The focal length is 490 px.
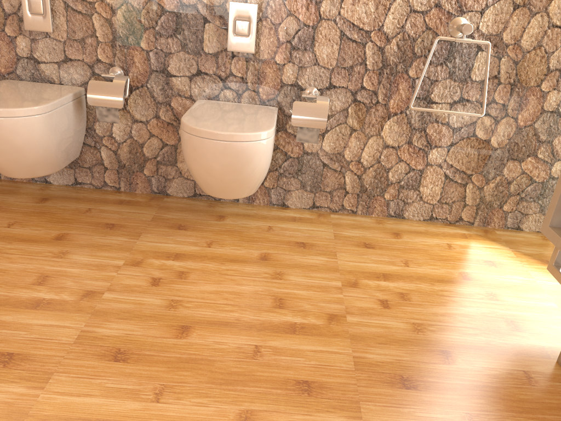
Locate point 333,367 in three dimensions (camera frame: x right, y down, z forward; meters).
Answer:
(0.16, 0.47, 1.44)

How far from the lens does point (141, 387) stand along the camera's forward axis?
4.26ft

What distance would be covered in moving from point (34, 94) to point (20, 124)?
246 millimetres

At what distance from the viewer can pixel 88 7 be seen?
207 centimetres

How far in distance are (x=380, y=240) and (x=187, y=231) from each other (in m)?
0.87

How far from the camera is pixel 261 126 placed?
6.17ft

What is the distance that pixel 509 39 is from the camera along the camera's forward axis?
2.08 m

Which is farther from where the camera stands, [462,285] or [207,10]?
[207,10]

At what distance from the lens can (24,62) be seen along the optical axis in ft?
7.13

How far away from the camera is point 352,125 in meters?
2.25

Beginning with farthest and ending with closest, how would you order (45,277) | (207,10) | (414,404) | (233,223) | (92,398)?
(233,223) > (207,10) > (45,277) > (414,404) > (92,398)

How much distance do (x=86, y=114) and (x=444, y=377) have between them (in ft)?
6.11

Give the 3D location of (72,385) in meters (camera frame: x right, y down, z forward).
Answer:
(-0.55, 0.46, 1.28)

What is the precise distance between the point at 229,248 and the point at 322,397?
85 cm

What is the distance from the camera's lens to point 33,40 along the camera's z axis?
2134mm

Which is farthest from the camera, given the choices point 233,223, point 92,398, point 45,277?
point 233,223

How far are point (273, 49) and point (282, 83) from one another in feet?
0.49

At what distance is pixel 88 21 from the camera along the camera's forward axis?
2.09 meters

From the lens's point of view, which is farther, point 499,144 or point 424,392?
point 499,144

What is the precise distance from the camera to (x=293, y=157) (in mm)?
2319

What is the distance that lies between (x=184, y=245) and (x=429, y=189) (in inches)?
47.5

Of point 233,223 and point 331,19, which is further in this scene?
point 233,223

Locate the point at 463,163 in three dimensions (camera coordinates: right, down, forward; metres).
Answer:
(0.87, -0.22, 2.31)
